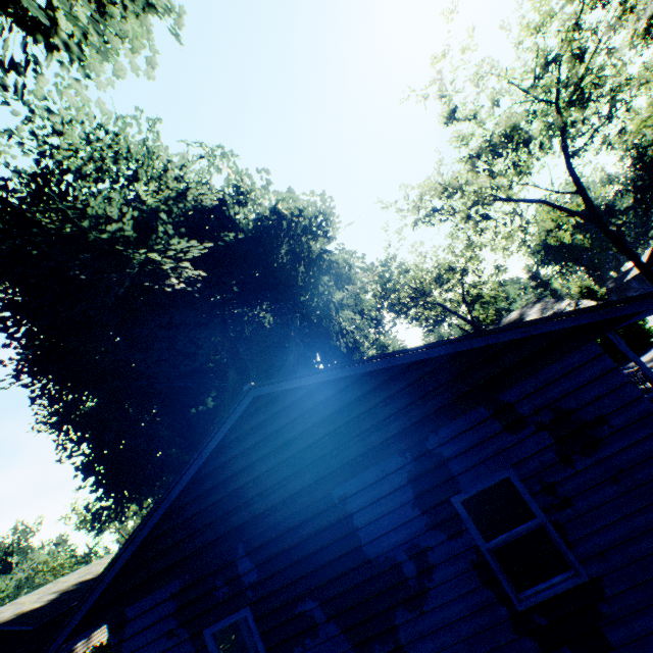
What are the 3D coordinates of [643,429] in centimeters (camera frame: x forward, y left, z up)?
(455, -441, -143)

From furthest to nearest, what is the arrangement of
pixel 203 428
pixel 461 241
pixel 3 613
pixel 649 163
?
pixel 649 163 > pixel 461 241 > pixel 3 613 > pixel 203 428

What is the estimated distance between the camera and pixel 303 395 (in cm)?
615

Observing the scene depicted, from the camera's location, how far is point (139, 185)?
47.9 feet

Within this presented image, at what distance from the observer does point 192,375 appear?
19141mm

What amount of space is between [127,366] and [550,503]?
22.7m

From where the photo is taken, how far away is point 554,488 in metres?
4.71

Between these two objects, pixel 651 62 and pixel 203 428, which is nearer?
pixel 203 428

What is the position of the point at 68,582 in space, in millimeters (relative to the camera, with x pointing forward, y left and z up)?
(26094, 20590, -20427)

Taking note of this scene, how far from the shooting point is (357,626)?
201 inches

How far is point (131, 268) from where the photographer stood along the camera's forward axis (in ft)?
36.9

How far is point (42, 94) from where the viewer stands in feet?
20.3

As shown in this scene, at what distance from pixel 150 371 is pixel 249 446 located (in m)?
11.6

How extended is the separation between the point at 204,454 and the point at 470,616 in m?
4.85

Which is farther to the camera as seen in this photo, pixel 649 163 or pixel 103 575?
pixel 649 163

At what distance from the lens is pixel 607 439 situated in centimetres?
464

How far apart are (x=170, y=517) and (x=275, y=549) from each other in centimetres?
232

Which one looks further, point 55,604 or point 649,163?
point 649,163

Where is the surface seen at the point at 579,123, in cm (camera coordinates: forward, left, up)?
(2450, -1895, 1520)

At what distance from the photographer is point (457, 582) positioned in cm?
484

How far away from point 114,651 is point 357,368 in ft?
23.7

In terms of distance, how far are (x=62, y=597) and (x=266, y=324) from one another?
950 inches

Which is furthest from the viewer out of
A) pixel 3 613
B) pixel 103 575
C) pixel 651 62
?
pixel 651 62
